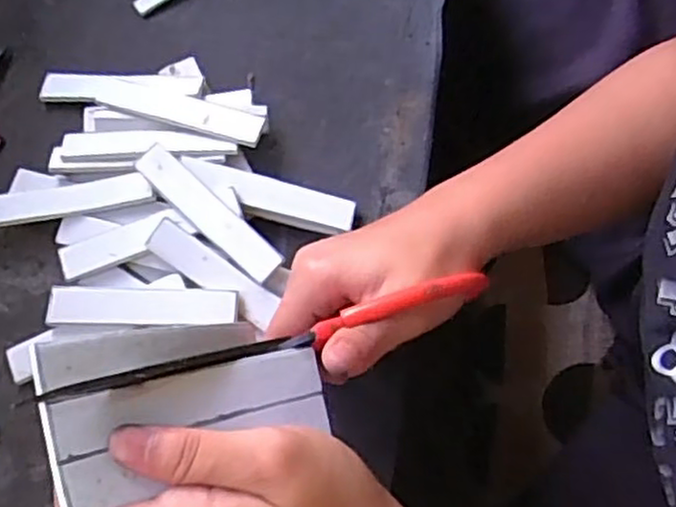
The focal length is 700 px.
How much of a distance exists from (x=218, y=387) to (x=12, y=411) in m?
0.18

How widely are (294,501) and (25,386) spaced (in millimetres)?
222

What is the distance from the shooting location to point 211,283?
394 mm

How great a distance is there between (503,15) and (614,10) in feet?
0.26

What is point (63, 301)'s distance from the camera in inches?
15.56

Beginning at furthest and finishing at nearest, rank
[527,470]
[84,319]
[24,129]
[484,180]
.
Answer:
1. [527,470]
2. [24,129]
3. [84,319]
4. [484,180]

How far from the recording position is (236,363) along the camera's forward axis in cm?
27.8

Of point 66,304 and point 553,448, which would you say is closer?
point 66,304

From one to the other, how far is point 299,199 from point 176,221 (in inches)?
2.86

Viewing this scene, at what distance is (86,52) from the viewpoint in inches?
18.78

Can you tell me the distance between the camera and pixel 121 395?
25.1 cm

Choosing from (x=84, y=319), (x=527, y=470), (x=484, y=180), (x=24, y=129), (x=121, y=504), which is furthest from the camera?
(x=527, y=470)

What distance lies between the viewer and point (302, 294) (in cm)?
32.4

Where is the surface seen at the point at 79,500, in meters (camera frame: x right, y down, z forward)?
(-0.085, 0.081, 0.231)

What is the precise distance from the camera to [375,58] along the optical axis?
469 millimetres

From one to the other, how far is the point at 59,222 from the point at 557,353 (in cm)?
39.1

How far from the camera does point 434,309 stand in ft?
0.99

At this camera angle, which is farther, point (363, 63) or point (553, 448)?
point (553, 448)

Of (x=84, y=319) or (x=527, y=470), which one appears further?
(x=527, y=470)

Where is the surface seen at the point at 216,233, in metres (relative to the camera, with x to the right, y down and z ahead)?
(-0.069, -0.011, 0.400)

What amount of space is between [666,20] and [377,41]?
0.21 m

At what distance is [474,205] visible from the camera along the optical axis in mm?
340

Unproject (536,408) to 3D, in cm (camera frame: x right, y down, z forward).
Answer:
(15.9, 12.4, 56.2)
